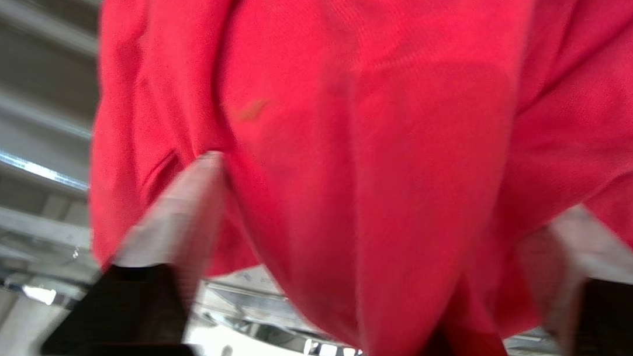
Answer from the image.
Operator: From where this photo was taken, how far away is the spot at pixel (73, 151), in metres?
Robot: approximately 0.171 m
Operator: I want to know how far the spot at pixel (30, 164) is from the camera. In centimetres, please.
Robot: approximately 17.0 cm
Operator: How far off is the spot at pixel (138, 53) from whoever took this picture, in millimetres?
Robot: approximately 108 mm
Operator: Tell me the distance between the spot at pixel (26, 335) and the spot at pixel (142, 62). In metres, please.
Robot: approximately 1.725 m
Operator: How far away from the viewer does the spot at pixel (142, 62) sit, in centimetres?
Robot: approximately 10.9 cm
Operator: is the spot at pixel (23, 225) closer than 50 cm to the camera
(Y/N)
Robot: Y
